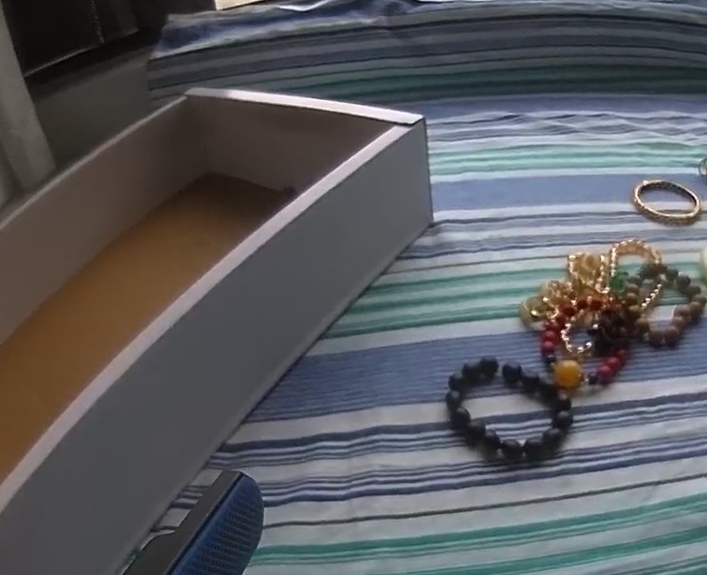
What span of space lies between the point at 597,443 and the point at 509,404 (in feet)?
0.197

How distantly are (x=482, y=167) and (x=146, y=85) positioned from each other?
0.523m

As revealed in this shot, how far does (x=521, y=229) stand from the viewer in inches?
17.59

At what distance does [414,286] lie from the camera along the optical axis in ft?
1.374

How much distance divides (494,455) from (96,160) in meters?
0.472

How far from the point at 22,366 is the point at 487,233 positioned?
441 mm

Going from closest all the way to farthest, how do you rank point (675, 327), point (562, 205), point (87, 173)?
point (675, 327) < point (562, 205) < point (87, 173)

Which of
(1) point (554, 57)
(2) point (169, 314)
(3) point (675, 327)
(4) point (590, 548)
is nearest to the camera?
(4) point (590, 548)

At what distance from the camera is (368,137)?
0.432 meters

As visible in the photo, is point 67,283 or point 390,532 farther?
point 67,283

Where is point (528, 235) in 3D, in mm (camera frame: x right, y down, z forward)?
(146, -45, 440)

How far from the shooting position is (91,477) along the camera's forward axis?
26.1 cm

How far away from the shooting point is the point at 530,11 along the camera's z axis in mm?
617

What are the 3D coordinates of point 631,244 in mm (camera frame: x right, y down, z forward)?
(224, -38, 404)

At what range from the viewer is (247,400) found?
0.352m

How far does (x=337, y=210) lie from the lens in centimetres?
37.5

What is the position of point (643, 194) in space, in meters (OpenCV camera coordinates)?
(0.270, -0.093, 0.461)

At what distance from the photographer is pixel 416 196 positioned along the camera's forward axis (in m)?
0.441

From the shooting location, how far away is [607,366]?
320mm

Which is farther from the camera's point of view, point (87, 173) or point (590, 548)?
point (87, 173)

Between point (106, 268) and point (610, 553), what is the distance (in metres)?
0.503

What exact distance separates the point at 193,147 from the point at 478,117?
1.106ft

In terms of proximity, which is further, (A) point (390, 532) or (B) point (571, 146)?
(B) point (571, 146)
